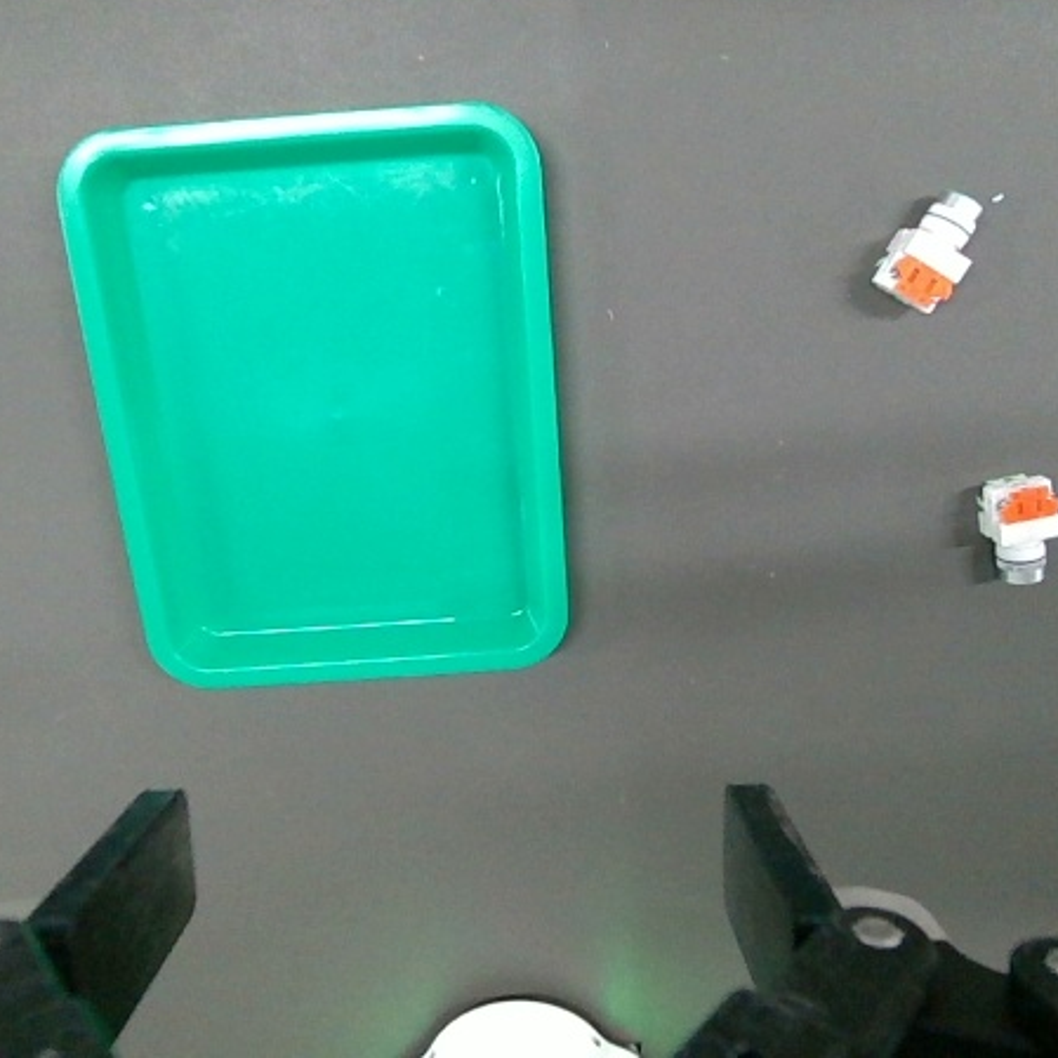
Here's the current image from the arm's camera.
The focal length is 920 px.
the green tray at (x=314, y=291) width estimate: 26.1 cm
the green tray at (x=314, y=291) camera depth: 53.3 cm
